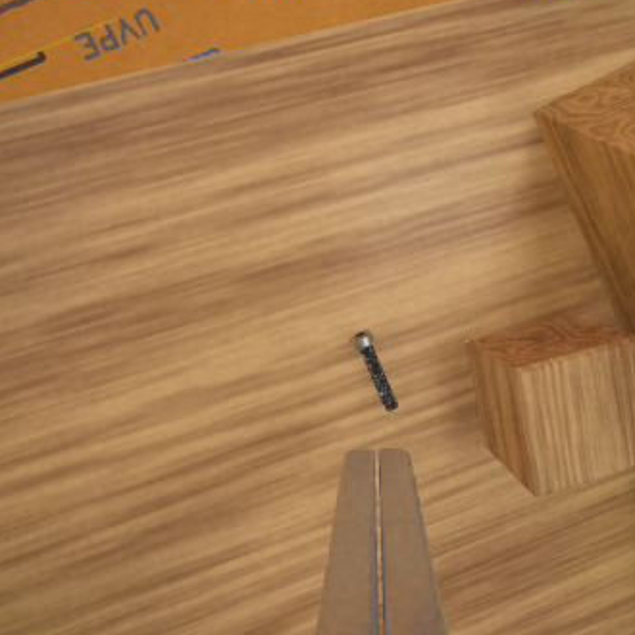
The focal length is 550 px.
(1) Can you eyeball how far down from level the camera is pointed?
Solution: 79 deg
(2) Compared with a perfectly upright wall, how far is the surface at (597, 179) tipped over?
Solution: 0 deg
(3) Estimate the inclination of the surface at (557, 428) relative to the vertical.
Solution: 90 deg
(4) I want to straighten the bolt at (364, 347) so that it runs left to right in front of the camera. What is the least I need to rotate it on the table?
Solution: 66 deg
